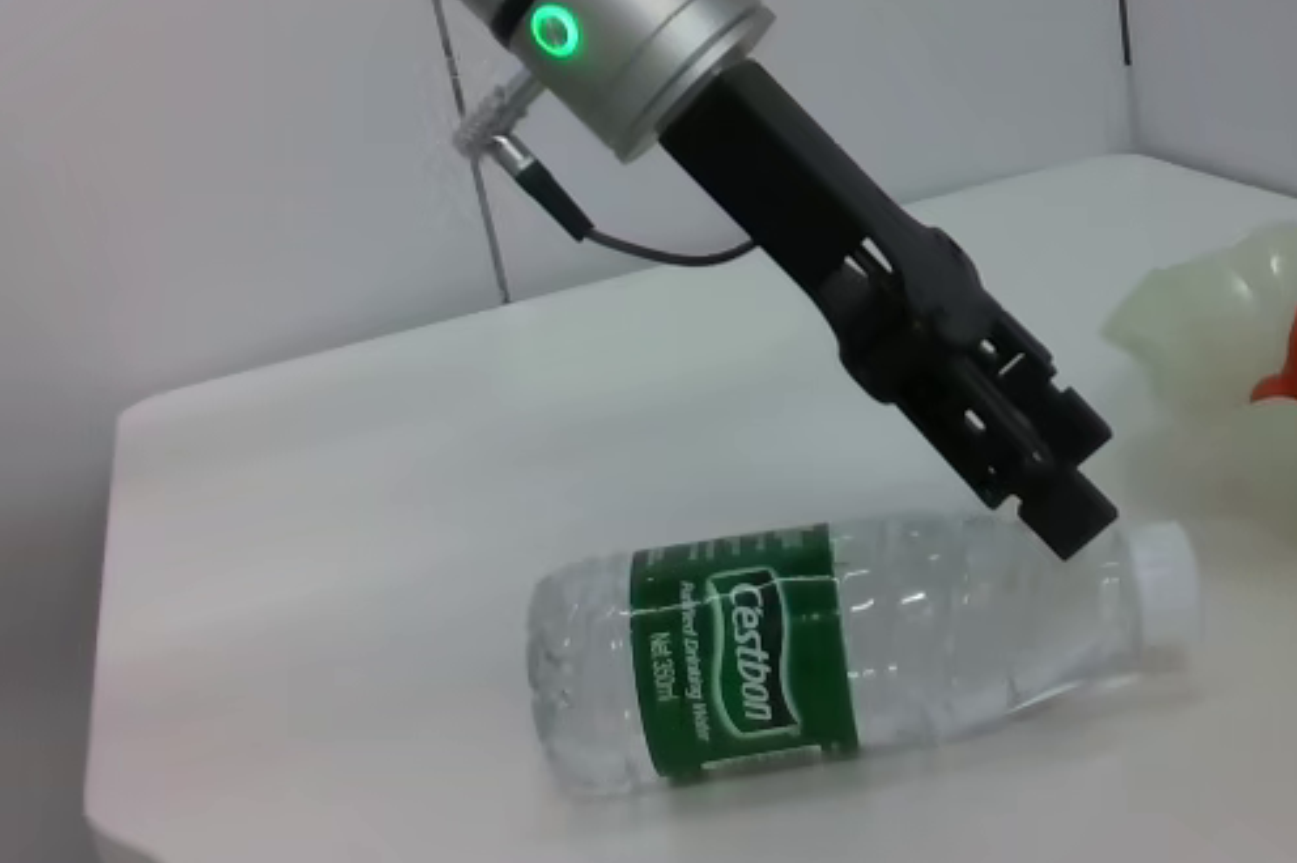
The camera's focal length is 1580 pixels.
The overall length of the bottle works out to 175 mm.
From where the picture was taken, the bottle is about 398 mm away.
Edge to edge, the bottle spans 57 mm.
